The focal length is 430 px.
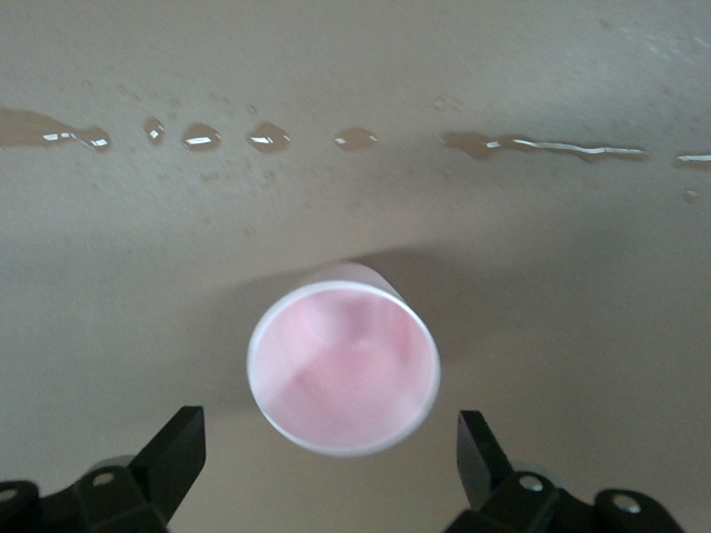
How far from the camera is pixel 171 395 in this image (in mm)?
271

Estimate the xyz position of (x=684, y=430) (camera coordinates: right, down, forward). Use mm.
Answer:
(213, 104, 279)

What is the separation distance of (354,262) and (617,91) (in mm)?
170

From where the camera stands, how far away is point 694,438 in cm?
28.0

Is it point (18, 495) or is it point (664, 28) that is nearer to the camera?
point (18, 495)

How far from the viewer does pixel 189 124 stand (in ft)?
0.762

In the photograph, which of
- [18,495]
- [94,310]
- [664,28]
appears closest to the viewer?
[18,495]

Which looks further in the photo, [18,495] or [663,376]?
[663,376]

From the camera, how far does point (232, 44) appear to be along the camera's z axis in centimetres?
22.3

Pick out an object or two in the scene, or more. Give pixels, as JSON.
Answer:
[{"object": "cup", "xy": [342, 366]}]

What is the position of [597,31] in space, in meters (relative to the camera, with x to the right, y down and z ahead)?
(0.124, -0.125, 0.222)

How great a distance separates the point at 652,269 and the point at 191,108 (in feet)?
0.915

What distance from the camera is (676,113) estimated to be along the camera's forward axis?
23.2 cm

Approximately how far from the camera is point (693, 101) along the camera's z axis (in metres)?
0.231

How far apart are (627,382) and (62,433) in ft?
1.191

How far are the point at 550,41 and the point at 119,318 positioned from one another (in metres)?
0.288

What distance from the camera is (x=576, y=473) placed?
0.937ft

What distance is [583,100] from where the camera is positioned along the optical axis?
0.756 feet
